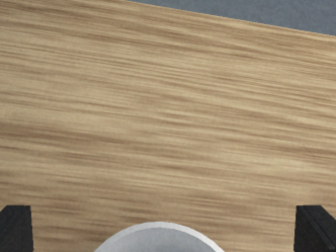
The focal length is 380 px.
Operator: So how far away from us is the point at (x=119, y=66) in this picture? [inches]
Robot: I'd say 11.8 inches.
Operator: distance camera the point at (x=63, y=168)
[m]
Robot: Roughly 0.237 metres from the viewpoint.
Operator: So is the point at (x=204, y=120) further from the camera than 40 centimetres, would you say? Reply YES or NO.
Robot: NO
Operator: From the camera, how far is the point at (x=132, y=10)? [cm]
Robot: That's 34.8 centimetres.
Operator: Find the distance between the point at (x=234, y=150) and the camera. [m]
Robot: I'd say 0.272 metres.
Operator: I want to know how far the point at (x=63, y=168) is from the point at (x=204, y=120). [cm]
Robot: It comes to 10.9 centimetres.
